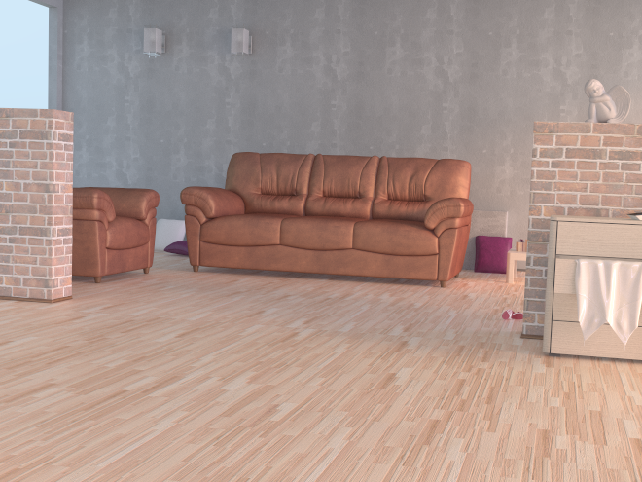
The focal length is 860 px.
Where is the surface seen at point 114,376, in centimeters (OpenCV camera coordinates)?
(-74, 48, 313)

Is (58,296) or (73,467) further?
(58,296)

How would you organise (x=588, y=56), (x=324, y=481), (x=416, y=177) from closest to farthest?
(x=324, y=481), (x=416, y=177), (x=588, y=56)

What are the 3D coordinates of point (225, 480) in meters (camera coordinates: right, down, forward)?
(-0.23, 0.57, 2.07)

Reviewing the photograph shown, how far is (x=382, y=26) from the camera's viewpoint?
7.96 metres

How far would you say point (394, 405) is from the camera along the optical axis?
2.81 m

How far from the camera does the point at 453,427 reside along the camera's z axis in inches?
101

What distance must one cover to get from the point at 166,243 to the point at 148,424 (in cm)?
583

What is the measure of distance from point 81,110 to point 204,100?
132cm

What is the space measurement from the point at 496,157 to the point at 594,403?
5.06 metres

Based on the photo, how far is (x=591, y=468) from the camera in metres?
2.20

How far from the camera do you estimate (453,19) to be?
306 inches

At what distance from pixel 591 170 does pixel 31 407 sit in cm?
270

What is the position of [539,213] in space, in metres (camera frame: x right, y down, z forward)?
(1.06, -0.13, 4.12)

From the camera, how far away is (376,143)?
8026 mm

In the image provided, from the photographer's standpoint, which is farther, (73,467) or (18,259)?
(18,259)

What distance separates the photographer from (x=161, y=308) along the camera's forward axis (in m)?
4.80

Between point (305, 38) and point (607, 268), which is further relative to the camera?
point (305, 38)

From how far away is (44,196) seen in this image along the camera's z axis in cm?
483

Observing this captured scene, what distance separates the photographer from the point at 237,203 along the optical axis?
7.12 meters

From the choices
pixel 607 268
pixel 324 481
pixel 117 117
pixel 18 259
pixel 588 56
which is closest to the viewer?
pixel 324 481

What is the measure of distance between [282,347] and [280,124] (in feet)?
15.7

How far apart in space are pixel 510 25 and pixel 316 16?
180 cm
